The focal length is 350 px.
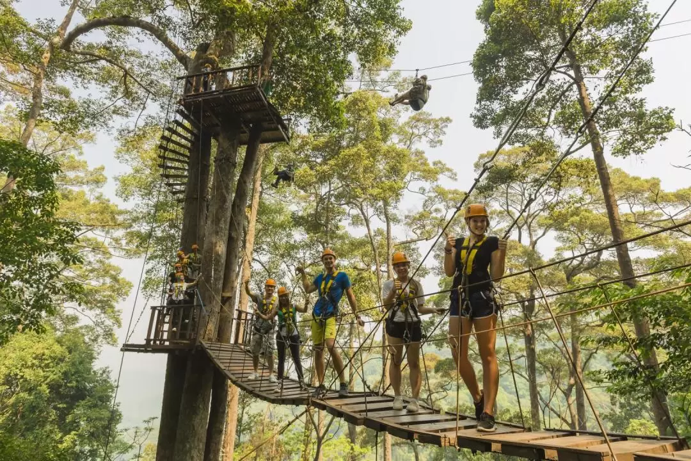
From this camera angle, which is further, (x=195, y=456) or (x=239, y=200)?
(x=239, y=200)

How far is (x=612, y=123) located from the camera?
29.0 ft

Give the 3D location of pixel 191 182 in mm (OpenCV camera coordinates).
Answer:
(-3415, -1072, 7781)

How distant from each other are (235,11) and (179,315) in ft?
18.2

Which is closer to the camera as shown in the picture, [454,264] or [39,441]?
[454,264]

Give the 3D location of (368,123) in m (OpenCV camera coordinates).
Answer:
(0.93, -4.35, 14.32)

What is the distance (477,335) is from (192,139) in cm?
778

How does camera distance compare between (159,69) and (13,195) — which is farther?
(159,69)

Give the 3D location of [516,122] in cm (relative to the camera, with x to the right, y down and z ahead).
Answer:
(120, -76, 247)

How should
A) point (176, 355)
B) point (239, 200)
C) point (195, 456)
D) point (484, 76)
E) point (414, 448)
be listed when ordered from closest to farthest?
point (195, 456)
point (176, 355)
point (239, 200)
point (484, 76)
point (414, 448)

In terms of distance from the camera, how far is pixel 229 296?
23.1 feet

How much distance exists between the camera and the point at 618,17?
8.86 m

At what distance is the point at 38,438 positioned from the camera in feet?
46.0

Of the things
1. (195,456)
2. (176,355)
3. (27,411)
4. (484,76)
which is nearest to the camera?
(195,456)

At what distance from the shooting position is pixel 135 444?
18.6 metres

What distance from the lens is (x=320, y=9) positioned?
764 cm

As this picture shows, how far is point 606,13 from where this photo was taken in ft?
28.4

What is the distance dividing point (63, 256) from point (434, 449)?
1047 inches

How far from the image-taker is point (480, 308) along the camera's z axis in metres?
2.58

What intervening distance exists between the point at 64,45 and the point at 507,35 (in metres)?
13.0

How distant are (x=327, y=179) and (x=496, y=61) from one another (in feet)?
23.0

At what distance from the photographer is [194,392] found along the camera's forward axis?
573cm

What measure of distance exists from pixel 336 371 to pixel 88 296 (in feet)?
68.6
